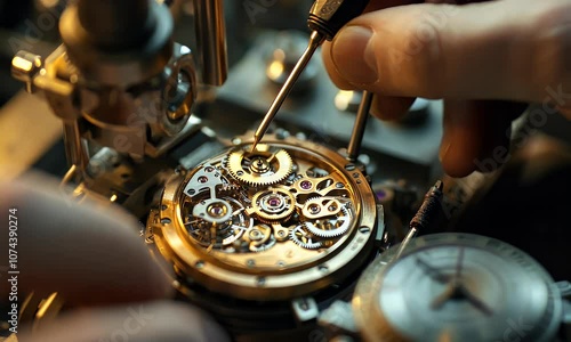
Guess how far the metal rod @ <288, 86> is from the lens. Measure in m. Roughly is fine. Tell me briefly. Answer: The camera is separated from the metal rod @ <288, 86> by 0.23 m.
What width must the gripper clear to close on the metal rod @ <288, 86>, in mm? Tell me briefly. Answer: In reality, the metal rod @ <288, 86> is 2 mm wide.
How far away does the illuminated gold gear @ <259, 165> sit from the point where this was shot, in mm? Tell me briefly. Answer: The illuminated gold gear @ <259, 165> sits 241 mm from the camera.
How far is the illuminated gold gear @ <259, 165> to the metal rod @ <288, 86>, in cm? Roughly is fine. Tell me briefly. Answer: From the illuminated gold gear @ <259, 165> to the metal rod @ <288, 86> it is 2 cm.
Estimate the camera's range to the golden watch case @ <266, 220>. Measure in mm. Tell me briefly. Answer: The depth of the golden watch case @ <266, 220> is 232 mm.
